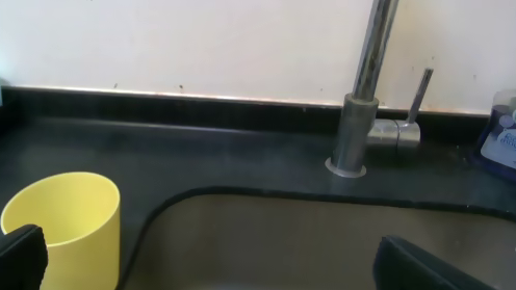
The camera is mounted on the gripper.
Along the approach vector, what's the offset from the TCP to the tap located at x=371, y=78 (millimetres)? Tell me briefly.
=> Around 274 mm to go.
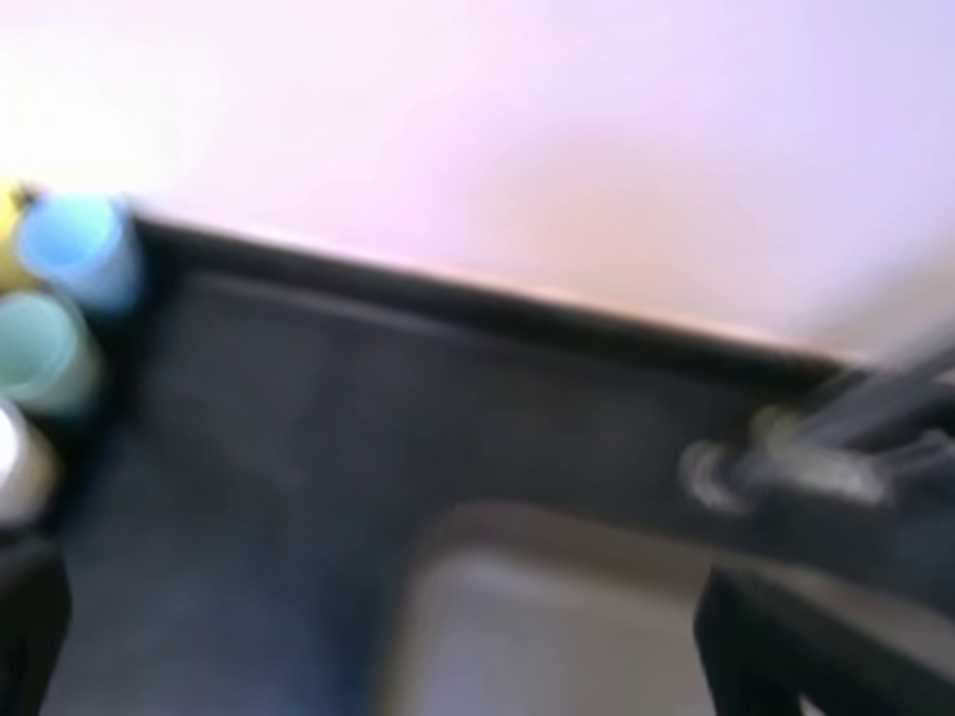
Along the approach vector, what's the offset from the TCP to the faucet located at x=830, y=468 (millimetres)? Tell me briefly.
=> Around 277 mm to go.
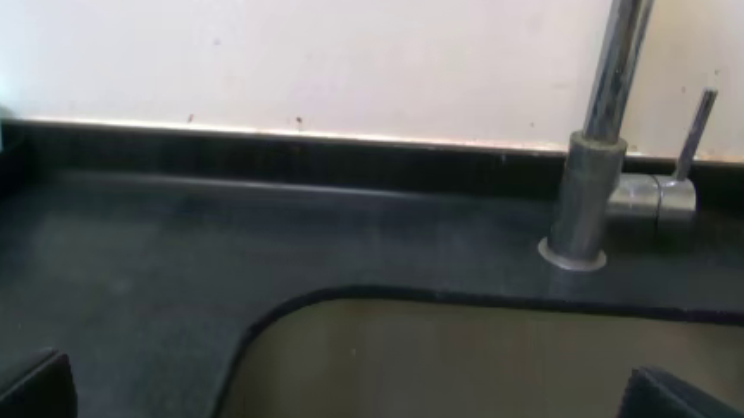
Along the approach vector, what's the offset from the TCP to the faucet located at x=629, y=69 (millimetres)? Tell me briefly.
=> Around 273 mm to go.
